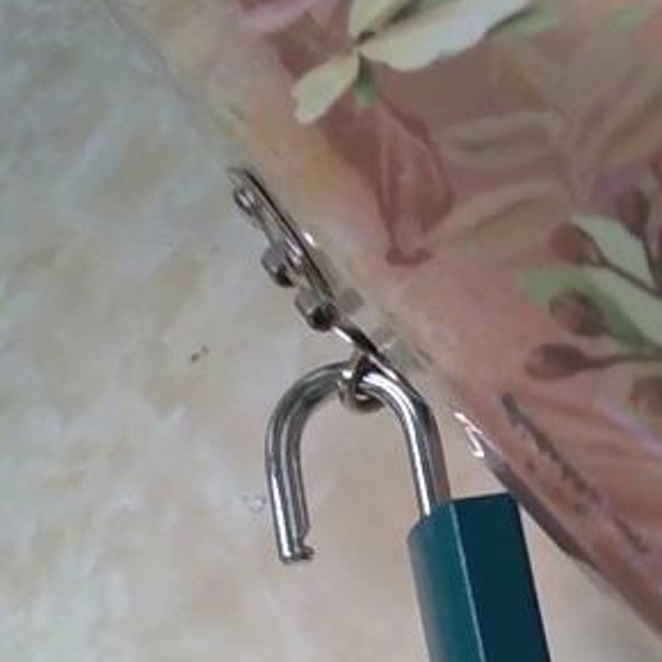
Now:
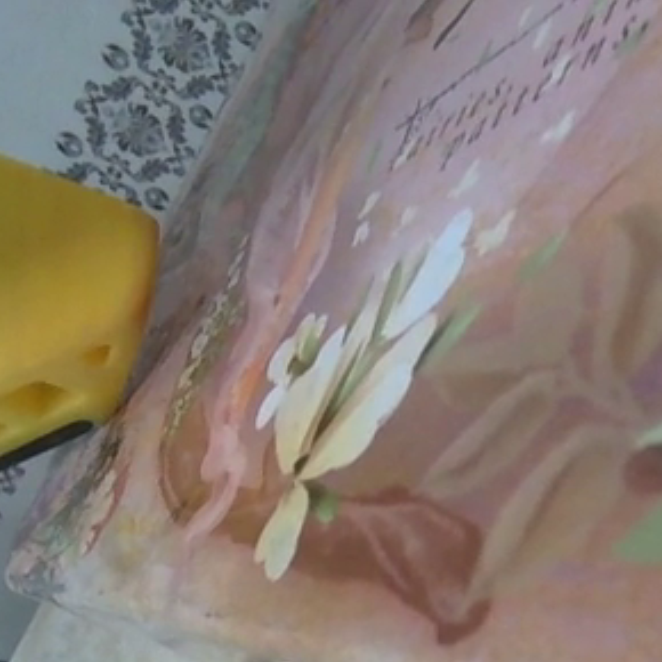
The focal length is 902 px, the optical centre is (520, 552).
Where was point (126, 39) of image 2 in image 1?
out of view
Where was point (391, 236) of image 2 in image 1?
out of view
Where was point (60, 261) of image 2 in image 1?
out of view
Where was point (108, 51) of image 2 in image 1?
out of view
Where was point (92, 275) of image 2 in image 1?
out of view
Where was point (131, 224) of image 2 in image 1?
out of view
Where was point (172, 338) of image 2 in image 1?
out of view
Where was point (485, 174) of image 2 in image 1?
out of view
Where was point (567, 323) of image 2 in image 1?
moved
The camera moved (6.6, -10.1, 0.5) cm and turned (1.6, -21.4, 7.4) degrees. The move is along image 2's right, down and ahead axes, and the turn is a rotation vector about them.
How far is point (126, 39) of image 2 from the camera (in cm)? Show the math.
Same point in image 1: out of view, so can't triangulate
Depth ≈ 54.2 cm
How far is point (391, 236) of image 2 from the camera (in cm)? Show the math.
Same point in image 1: out of view, so can't triangulate
Depth ≈ 8.2 cm
